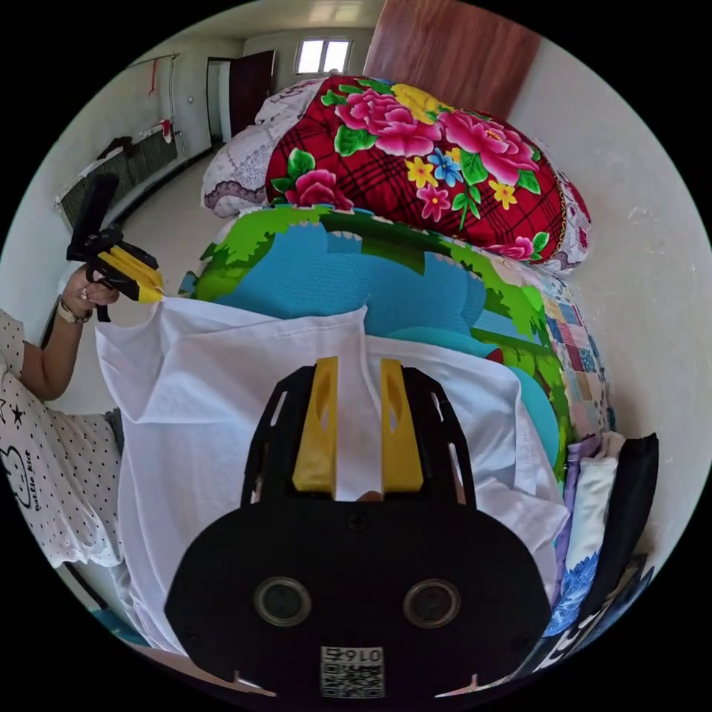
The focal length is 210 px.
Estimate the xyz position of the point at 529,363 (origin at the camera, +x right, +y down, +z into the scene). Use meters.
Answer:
(0.298, 0.003, 0.290)

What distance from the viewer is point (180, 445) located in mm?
150

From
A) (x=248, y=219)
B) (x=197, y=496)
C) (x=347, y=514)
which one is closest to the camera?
(x=347, y=514)

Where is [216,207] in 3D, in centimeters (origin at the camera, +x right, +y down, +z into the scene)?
(-29.0, -31.7, 29.9)

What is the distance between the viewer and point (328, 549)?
0.125 feet

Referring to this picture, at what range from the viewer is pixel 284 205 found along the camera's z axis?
31.8 centimetres

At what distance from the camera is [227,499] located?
0.14m

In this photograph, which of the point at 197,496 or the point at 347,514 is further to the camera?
the point at 197,496

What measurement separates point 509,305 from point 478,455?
0.30m

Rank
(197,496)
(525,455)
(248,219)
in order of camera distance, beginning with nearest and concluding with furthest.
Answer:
1. (197,496)
2. (525,455)
3. (248,219)

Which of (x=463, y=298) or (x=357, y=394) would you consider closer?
(x=357, y=394)

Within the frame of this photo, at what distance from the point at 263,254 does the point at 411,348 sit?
0.25m

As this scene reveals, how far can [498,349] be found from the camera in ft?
0.93

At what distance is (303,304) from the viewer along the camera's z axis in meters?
0.25

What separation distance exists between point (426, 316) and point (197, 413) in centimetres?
29.9

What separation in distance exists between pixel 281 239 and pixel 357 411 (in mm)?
285

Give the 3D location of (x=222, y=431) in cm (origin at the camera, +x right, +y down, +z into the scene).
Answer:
(-12.9, 6.6, 16.9)

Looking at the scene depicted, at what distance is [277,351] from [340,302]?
10.3 cm

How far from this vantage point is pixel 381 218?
13.64 inches

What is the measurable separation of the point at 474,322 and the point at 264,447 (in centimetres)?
32.6

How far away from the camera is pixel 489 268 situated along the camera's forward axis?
367mm

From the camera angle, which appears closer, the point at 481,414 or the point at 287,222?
the point at 481,414

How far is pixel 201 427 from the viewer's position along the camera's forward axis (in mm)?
165
